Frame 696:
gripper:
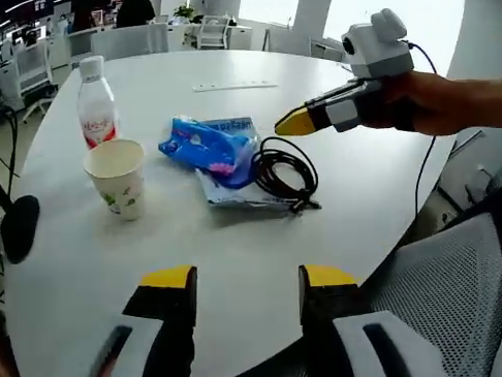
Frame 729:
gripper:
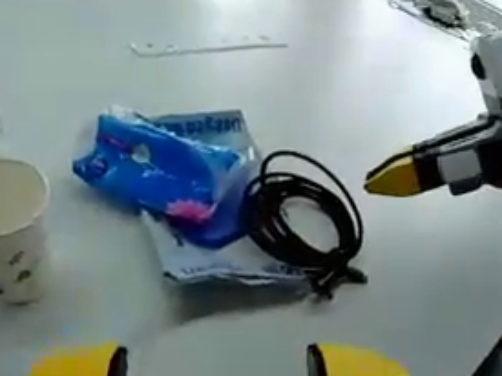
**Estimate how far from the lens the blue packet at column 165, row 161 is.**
Approximately 314 mm.

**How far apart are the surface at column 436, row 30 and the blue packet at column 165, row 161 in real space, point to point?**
The distance is about 1380 mm.

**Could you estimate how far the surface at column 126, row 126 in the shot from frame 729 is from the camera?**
Somewhere near 313 mm.

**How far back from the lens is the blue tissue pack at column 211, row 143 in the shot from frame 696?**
I'd say 322 mm.

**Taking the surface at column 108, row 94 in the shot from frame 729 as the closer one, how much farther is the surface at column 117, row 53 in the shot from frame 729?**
Roughly 94 mm.

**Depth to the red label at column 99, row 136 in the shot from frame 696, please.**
That's 211 mm.

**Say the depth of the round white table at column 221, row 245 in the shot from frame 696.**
It's 239 mm away.

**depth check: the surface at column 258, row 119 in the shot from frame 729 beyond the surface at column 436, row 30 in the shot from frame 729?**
No

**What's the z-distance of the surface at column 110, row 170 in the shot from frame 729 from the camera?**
304 mm.

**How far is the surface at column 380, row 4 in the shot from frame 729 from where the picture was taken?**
Close to 1358 mm.

